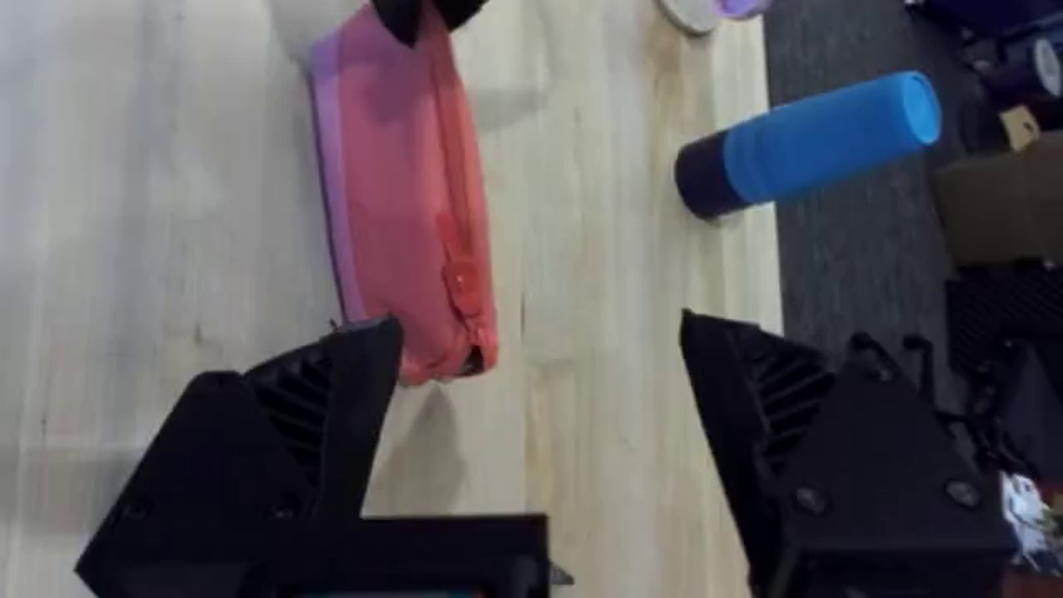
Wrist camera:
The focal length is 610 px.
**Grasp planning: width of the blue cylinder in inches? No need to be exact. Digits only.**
3

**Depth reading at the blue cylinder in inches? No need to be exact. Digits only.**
18

